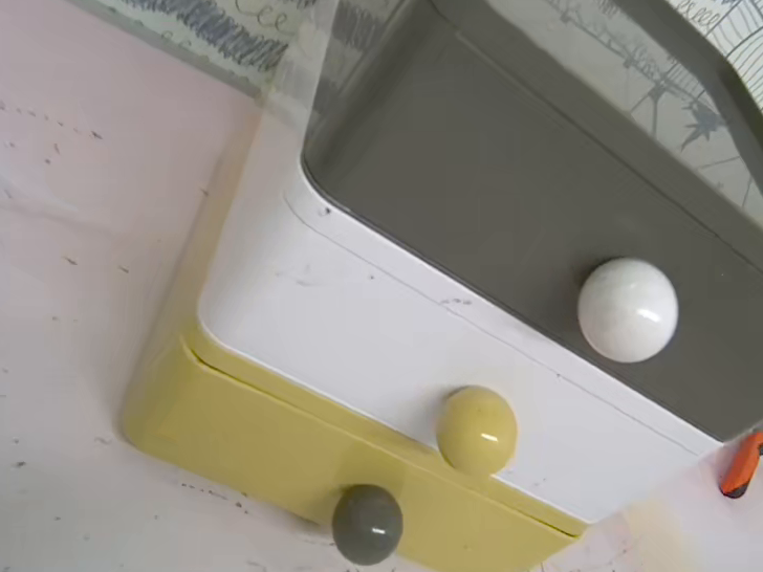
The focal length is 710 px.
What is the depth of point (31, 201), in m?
0.32
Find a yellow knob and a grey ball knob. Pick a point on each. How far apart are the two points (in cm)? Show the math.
Yellow knob: pixel (478, 423), depth: about 23.8 cm
Grey ball knob: pixel (366, 523), depth: about 27.4 cm
Offset across the image: about 6.0 cm
Depth offset = 27.4 - 23.8 = 3.6 cm
Total distance = sqrt(offset across the image^2 + depth offset^2) = sqrt(6.0^2 + 3.6^2) = 7.0 cm
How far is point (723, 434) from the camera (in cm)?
26.6
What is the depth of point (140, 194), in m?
0.36
